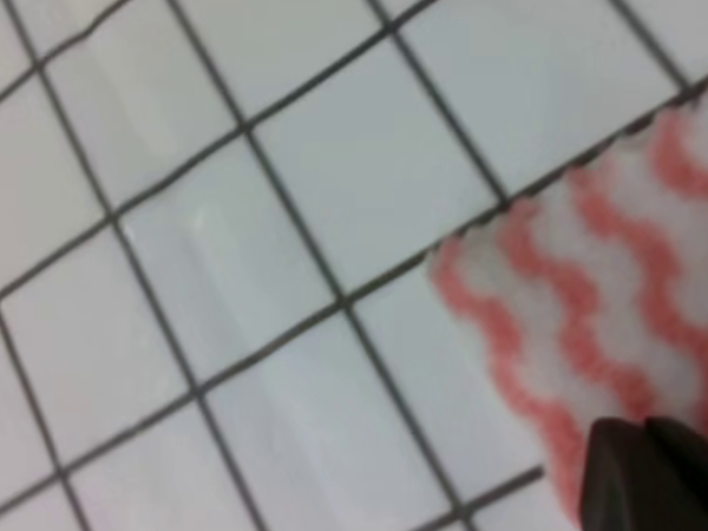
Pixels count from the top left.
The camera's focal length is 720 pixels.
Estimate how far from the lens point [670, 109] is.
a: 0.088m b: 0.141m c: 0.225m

b

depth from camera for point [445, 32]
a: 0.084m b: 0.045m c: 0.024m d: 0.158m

d

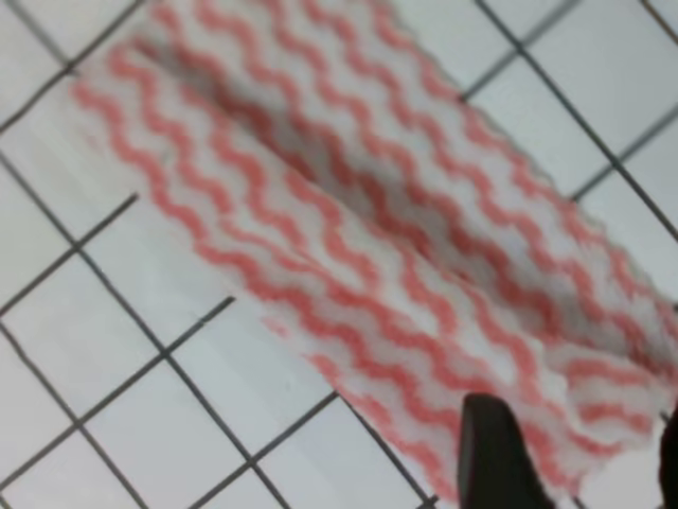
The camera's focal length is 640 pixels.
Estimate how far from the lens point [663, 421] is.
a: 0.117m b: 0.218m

b

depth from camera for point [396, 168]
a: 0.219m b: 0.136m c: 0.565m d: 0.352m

a

